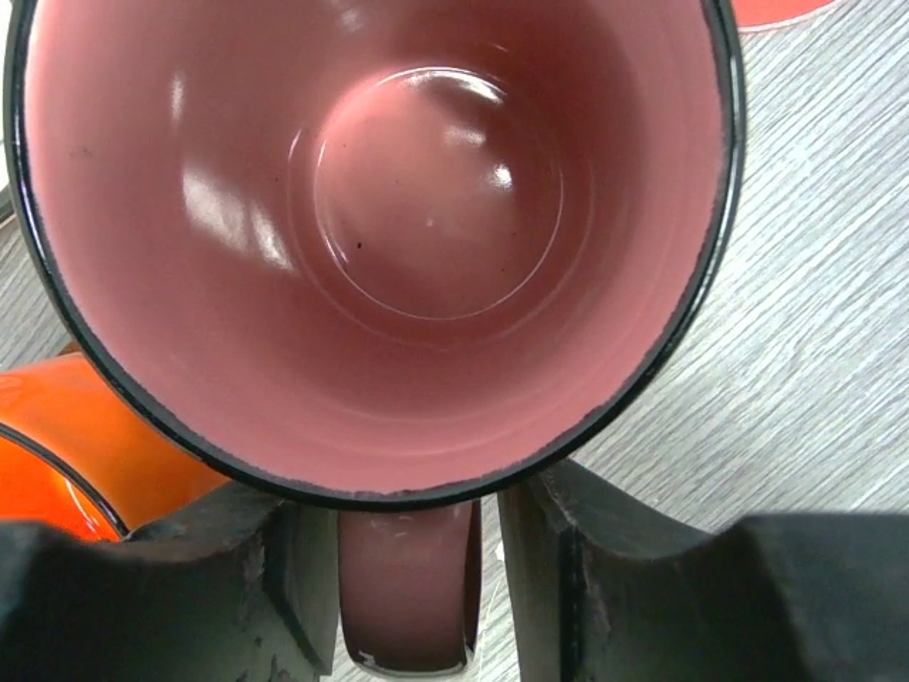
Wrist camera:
Q1. If the arms must not cross, with one working from the image's left and the other from its right, which object goes to the left arm, the pink mug or the orange cup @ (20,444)?
A1. The orange cup.

Q2. From this camera angle, which side of the pink mug should you avoid searching to find the orange cup: right or left?
A2. Right.

Q3. If this photo were flipped upside down, would the pink mug appear below the orange cup?
A3. Yes.

Q4. If you slide a sheet of paper down over the printed photo from its top edge, which of the orange cup or the pink mug gets hidden first?
A4. The pink mug.

